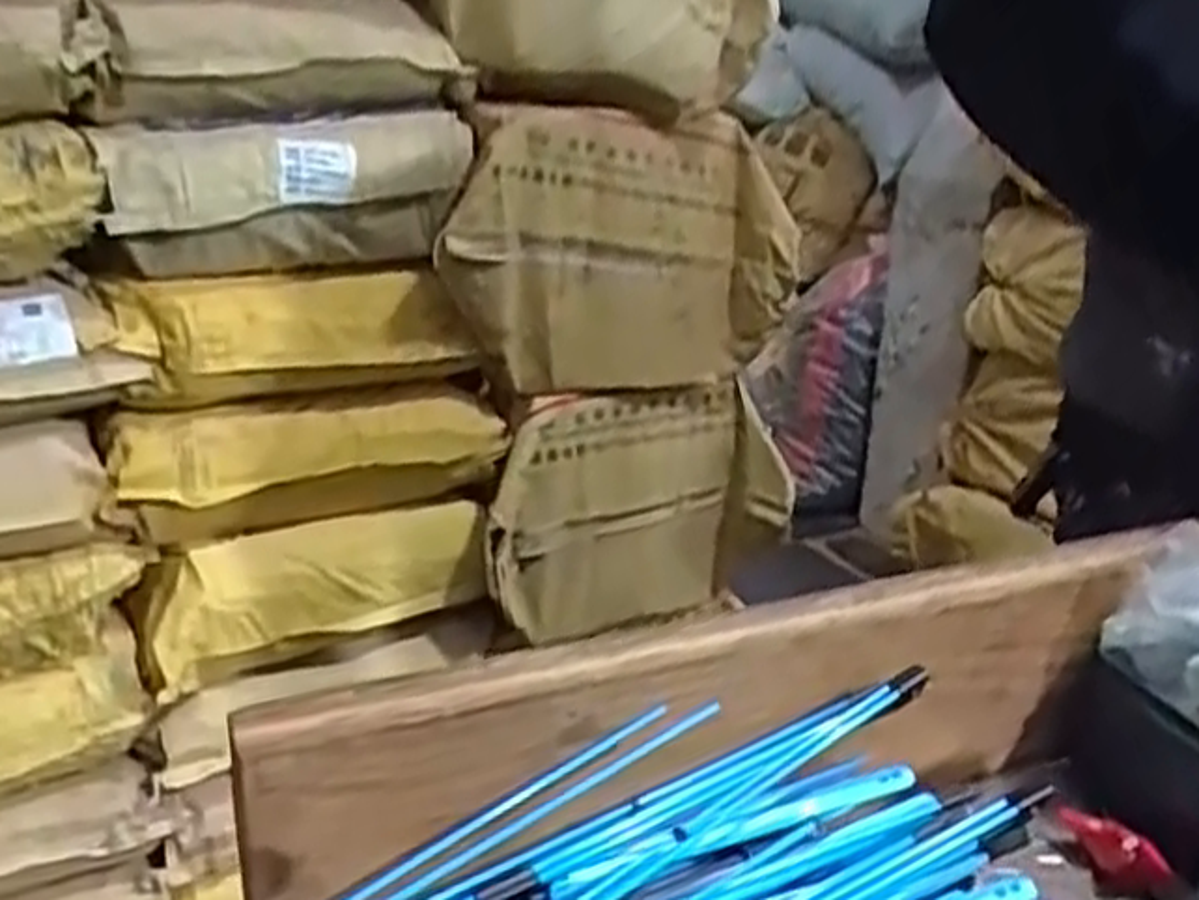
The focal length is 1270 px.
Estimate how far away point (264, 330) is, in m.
1.27
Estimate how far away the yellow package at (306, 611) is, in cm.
137.7
